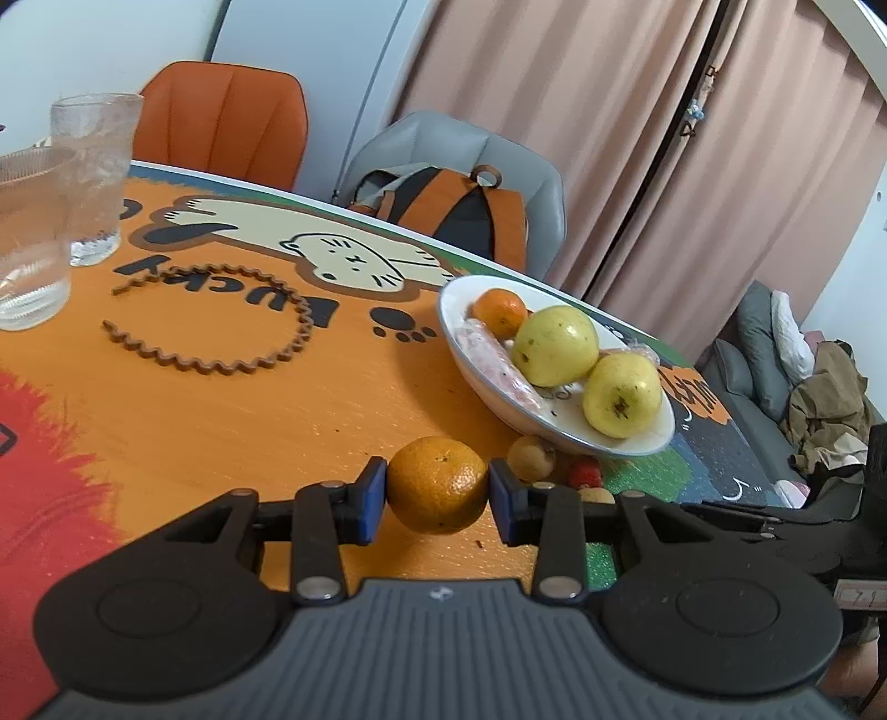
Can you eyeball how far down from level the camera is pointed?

32 degrees

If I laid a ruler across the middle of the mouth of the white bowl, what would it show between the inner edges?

19.2 cm

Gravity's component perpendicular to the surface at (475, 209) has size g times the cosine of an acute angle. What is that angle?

36 degrees

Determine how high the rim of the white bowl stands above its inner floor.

3.3 cm

